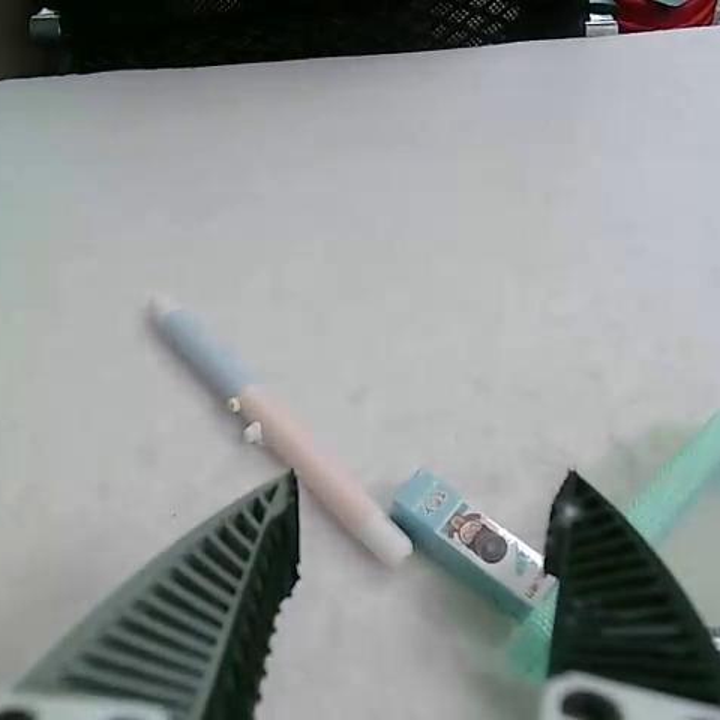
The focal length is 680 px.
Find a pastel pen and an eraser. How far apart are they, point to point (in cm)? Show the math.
Pastel pen: pixel (215, 366), depth ≈ 24.1 cm
Eraser: pixel (476, 548), depth ≈ 18.6 cm
Gap across the image ≈ 9.5 cm
Depth gap = 24.1 - 18.6 = 5.5 cm
Distance = sqrt(gap across the image^2 + depth gap^2) = sqrt(9.5^2 + 5.5^2) = 11.0 cm
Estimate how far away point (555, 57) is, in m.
0.37
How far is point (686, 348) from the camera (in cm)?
24.7
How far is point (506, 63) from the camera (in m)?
0.36
